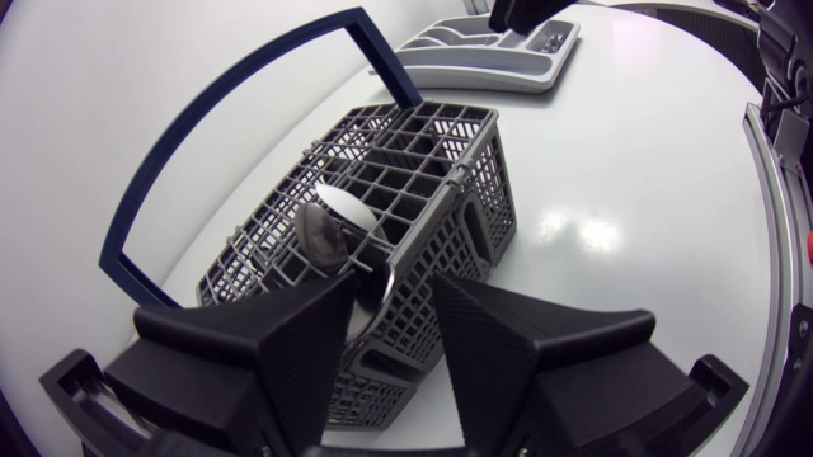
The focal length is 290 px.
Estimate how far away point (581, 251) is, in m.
0.197
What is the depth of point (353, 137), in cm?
21.4
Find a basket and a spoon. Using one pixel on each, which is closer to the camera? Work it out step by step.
Basket: pixel (413, 158), depth: about 16.9 cm
Spoon: pixel (323, 245), depth: about 12.9 cm
Depths: 12.9 < 16.9
Closer: spoon
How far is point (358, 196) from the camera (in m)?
0.171
